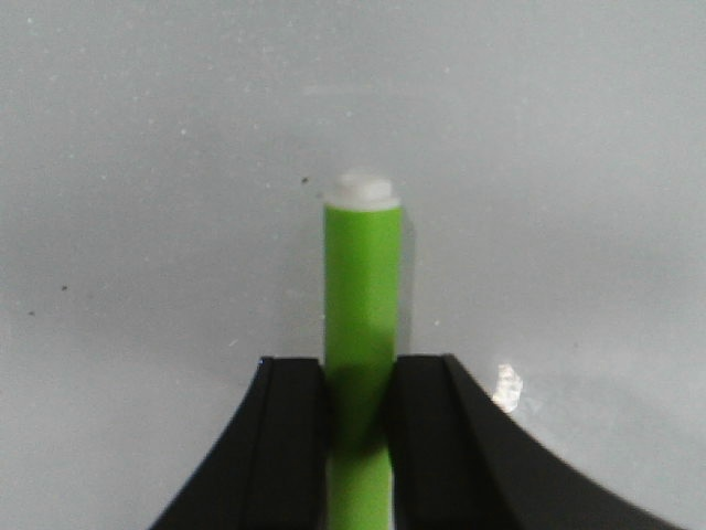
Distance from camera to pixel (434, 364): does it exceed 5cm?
Yes.
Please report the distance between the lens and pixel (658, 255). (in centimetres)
The depth is 11.5cm.
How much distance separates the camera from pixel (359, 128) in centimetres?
11.3cm from the camera.
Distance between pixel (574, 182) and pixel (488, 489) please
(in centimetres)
Estimated: 6.5cm.
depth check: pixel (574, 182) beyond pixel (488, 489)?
Yes.
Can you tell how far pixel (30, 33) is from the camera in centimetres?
I'd say 11.2cm.
